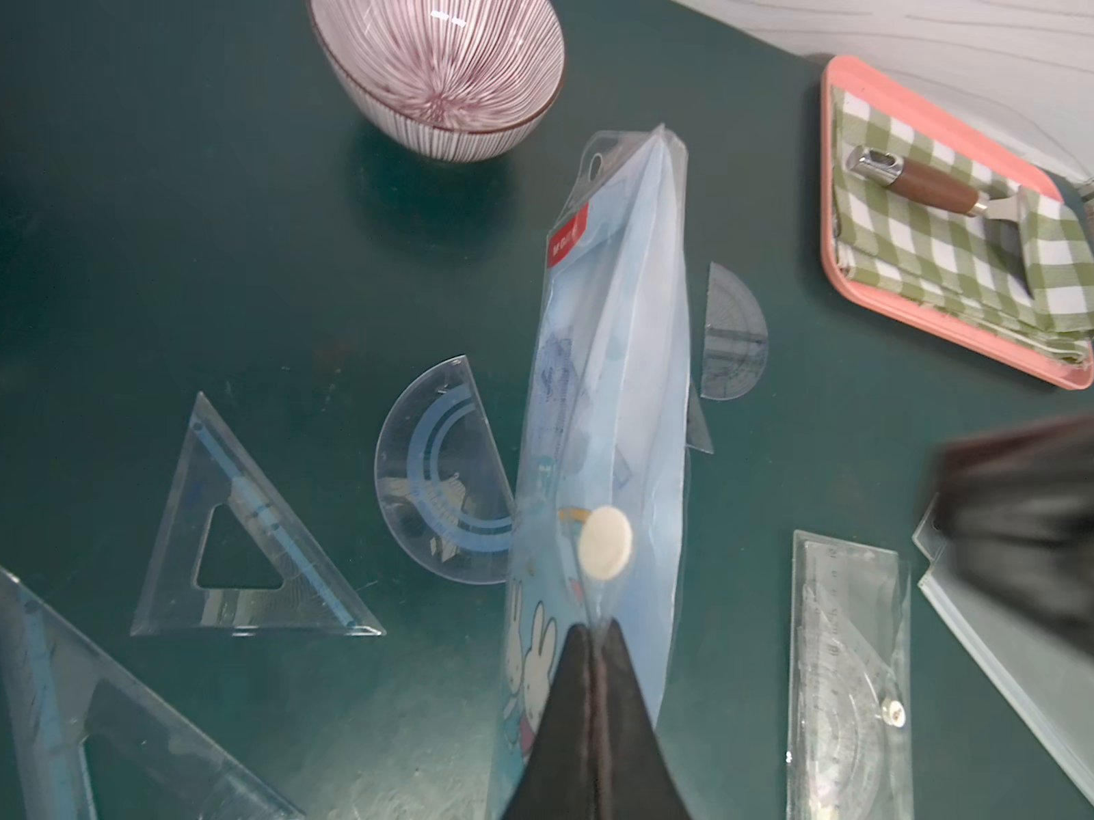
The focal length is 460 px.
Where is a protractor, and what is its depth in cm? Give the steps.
Location: (437, 483)
Edges: (408, 386), (473, 584)
Size in the image = sqrt((473 - 408)^2 + (584 - 386)^2) = 208 px
Real size: about 9.3 cm
Depth = focal length * real size / size in the image = 460 * 9.3 / 208 = 20.6 cm
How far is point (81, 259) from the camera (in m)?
0.190
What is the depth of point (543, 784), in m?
0.060
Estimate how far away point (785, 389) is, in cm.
30.1
